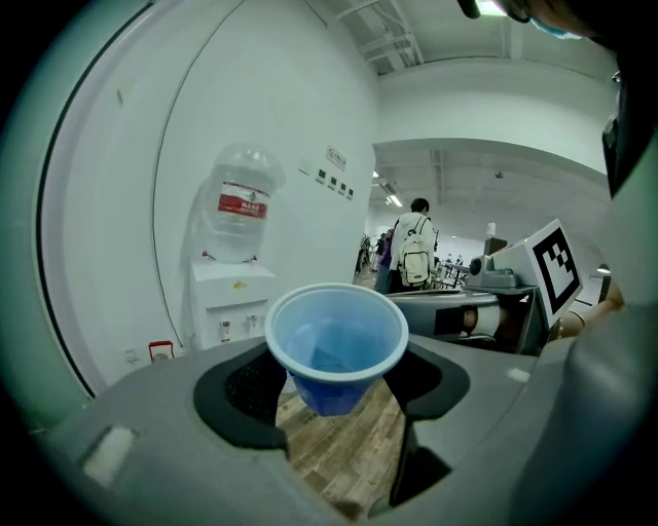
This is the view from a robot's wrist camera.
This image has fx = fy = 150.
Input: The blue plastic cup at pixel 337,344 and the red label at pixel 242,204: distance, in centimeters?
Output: 52.0 cm
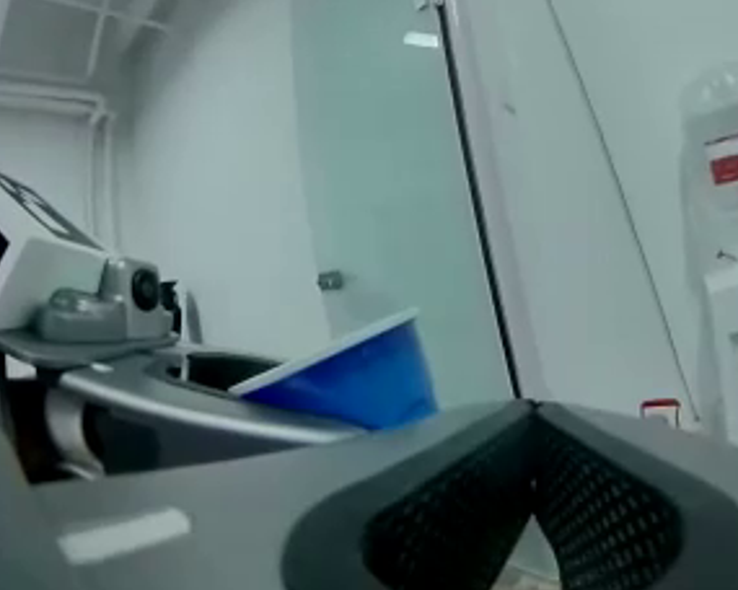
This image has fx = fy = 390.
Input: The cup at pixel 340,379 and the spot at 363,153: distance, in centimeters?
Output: 121.6 cm
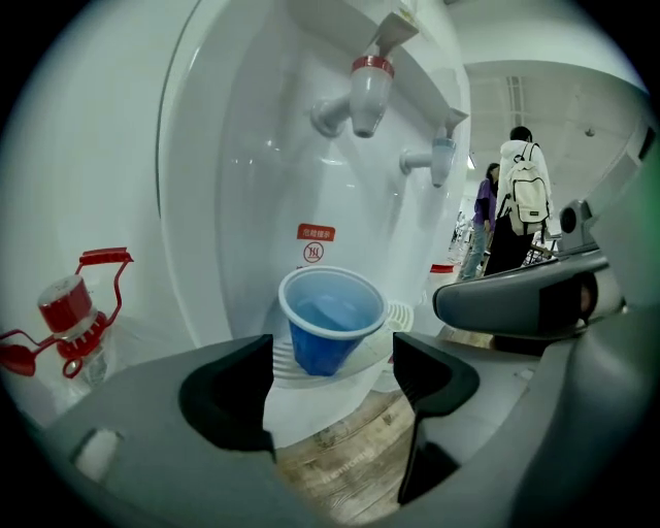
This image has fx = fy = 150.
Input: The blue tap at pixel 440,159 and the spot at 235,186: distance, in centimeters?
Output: 17.6 cm
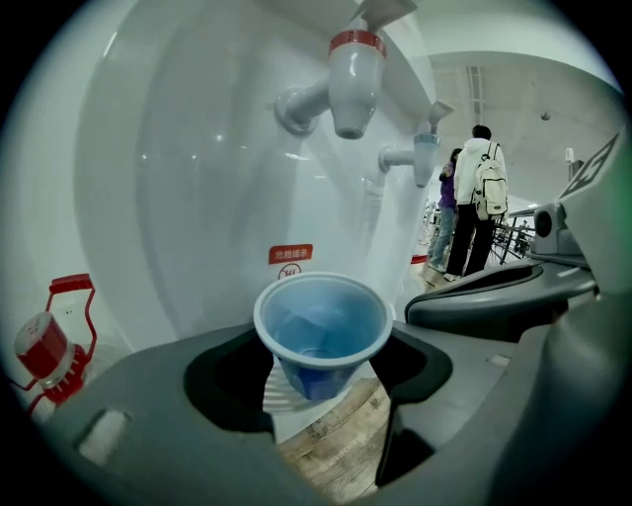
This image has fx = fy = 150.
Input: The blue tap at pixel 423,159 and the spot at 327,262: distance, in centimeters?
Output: 12.7 cm
